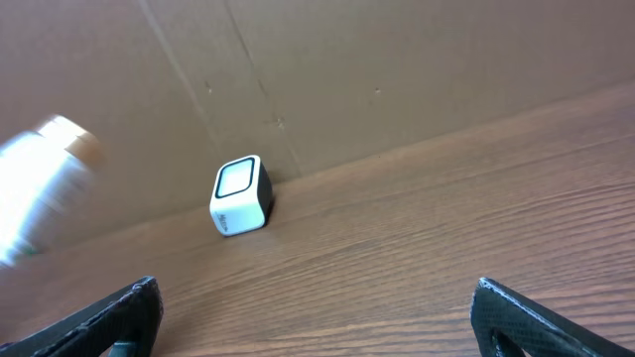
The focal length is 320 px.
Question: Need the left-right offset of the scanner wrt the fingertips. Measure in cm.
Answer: left by 12.2 cm

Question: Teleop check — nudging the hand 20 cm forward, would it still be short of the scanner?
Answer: yes

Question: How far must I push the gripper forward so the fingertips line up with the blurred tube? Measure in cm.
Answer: about 16.6 cm

